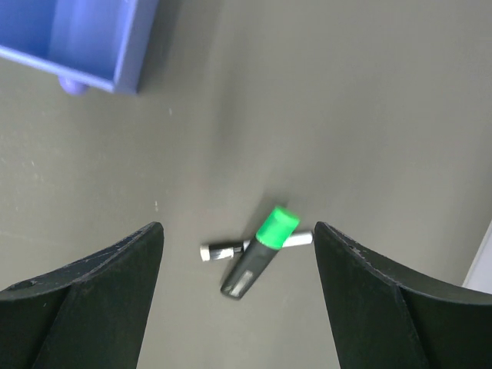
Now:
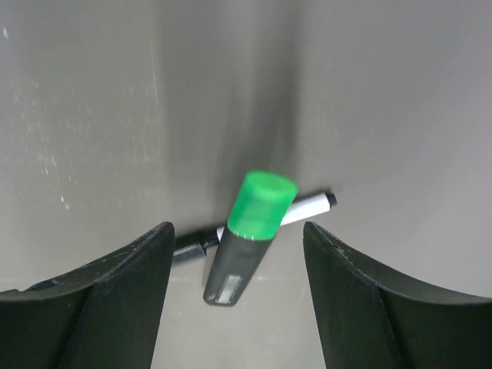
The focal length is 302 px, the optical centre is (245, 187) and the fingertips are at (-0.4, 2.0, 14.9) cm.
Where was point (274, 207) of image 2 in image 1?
[286, 228]
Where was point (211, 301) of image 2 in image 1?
[226, 292]
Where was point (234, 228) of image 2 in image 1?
[261, 237]
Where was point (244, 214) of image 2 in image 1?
[268, 229]
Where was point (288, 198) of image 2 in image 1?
[294, 225]
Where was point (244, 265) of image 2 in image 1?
[257, 265]
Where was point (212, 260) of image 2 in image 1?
[236, 261]
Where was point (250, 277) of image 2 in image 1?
[258, 276]
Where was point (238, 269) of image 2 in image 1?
[253, 267]
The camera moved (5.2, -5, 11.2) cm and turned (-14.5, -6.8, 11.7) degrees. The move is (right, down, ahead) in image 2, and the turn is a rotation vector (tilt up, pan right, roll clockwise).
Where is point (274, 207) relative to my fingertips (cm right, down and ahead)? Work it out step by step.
Same point in image 1: (286, 228)
Lens distortion: small
Corrected for the turn = (286, 228) rotated by (14.5, 6.8, -11.7) degrees = (323, 138)
Disparity in y = 138 - 207 = -69 px
Pixels from centre = 138 - 187 = -49 px
Depth = (focal length × move down - pixels from centre × move ahead) / disparity = (302 × (-5) - (-49) × 11.2) / (-69) = (-1510 - (-548.8)) / (-69) = -961.2 / (-69) = 13.9 cm
Right of the camera = (x - centre x) × depth / focal length = (274 - 245) × 13.9 / 302 = 1.3 cm
Down from the camera = (y - centre y) × depth / focal length = (207 - 187) × 13.9 / 302 = 0.9 cm
From the fingertips = (right, down, depth) - fingertips = (1.3, 0.9, 13.9) - (-0.4, 2.0, 14.9) = (1.7, -1.1, -1.0) cm
Between the fingers? maybe
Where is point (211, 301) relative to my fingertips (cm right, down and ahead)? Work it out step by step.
Same point in image 1: (226, 292)
Lens distortion: small
Corrected for the turn = (226, 292) rotated by (14.5, 6.8, -11.7) degrees = (275, 210)
Disparity in y = 210 - 301 = -91 px
Pixels from centre = 210 - 187 = 23 px
Depth = (focal length × move down - pixels from centre × move ahead) / disparity = (302 × (-5) - 23 × 11.2) / (-91) = (-1510 - 257.6) / (-91) = -1767.6 / (-91) = 19.4 cm
Right of the camera = (x - centre x) × depth / focal length = (211 - 245) × 19.4 / 302 = -2.2 cm
Down from the camera = (y - centre y) × depth / focal length = (301 - 187) × 19.4 / 302 = 7.3 cm
From the fingertips = (right, down, depth) - fingertips = (-2.2, 7.3, 19.4) - (-0.4, 2.0, 14.9) = (-1.8, 5.3, 4.5) cm
Between the fingers? no
